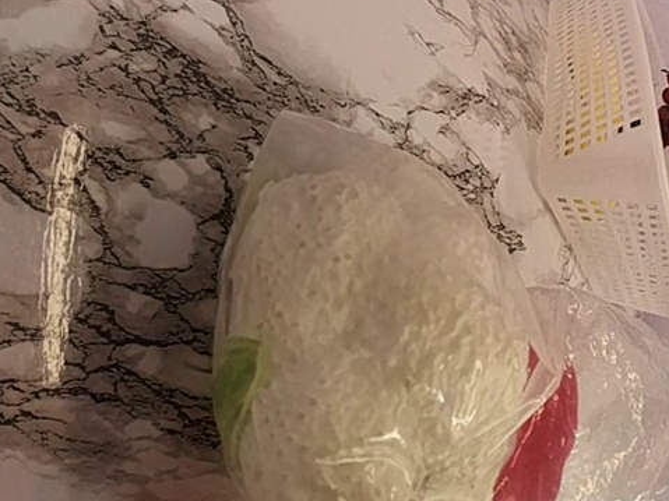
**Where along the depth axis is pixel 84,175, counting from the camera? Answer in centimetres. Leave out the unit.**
11.7

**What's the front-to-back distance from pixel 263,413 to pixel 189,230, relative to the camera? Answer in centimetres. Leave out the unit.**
6.6

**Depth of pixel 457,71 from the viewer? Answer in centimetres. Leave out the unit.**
26.7

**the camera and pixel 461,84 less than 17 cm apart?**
No.

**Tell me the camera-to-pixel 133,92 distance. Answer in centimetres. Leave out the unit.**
12.9

